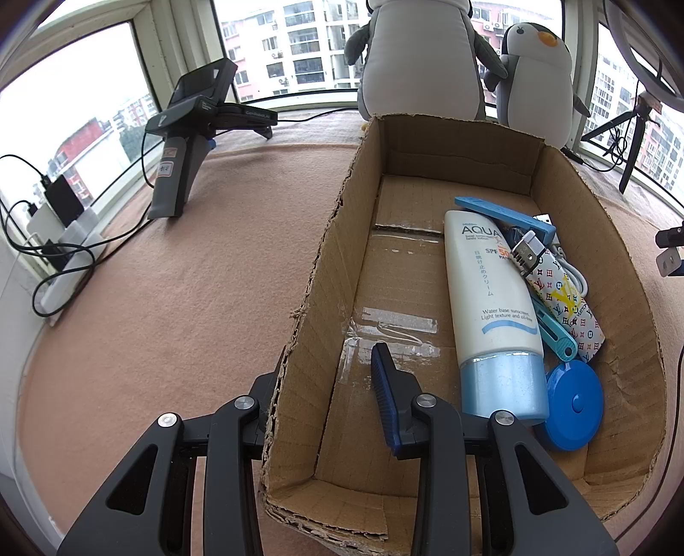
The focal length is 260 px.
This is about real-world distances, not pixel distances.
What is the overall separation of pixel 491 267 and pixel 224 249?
7.44 inches

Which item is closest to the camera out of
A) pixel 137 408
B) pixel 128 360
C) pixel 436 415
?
pixel 436 415

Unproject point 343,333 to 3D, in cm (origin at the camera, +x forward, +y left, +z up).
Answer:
(13.2, -0.3, -2.5)

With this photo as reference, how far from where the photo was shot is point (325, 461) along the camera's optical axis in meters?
0.101

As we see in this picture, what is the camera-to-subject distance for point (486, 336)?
0.317 feet

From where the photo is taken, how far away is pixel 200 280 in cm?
18.2

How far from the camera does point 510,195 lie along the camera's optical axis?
198 millimetres

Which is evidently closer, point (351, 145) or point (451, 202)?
point (451, 202)

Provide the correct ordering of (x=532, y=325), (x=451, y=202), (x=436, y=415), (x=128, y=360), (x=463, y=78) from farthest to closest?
(x=463, y=78) > (x=451, y=202) > (x=128, y=360) > (x=532, y=325) > (x=436, y=415)

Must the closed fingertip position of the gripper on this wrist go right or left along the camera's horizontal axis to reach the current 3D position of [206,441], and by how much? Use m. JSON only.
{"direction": "left", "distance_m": 0.039}

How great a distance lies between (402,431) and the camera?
0.068 meters

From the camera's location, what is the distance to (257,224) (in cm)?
21.1

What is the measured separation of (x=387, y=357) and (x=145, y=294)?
0.199 meters

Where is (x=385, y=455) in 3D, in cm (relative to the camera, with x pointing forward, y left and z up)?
(10.0, -2.2, -7.7)

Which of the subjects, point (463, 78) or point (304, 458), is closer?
point (304, 458)

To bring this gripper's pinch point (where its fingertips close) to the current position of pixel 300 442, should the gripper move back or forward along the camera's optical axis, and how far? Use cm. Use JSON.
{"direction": "back", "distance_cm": 5.1}

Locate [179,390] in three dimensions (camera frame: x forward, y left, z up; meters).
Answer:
(0.132, 0.097, -0.065)

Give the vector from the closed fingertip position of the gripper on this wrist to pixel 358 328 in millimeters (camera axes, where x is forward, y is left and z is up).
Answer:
(10, -12, 11)

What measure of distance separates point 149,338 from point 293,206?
0.161 meters

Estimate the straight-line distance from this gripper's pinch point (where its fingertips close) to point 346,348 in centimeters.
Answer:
0.6

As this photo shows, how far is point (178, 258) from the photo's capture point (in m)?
0.201

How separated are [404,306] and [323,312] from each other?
0.064 m

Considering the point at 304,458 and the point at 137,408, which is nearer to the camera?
the point at 304,458

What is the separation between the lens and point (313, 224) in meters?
0.202

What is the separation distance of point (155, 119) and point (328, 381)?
32.3cm

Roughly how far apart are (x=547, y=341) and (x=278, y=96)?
22.02 inches

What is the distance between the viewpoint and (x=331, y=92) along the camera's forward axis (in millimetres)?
391
